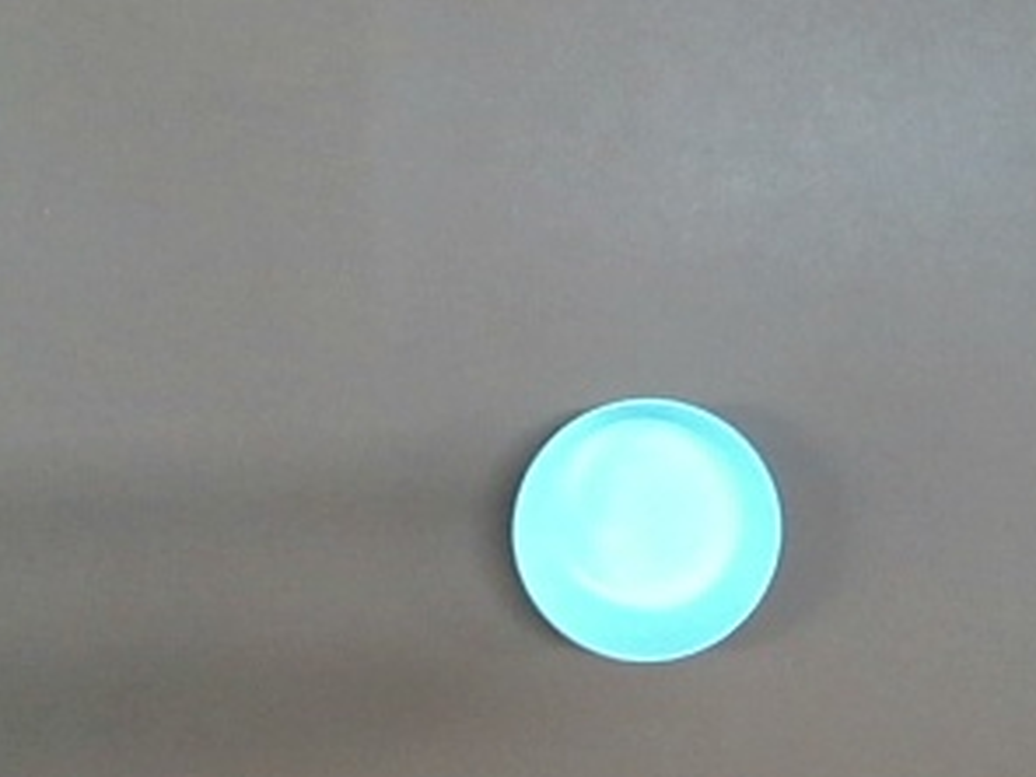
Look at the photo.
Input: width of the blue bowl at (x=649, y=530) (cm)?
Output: 12 cm
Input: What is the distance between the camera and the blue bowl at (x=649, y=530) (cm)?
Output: 64 cm
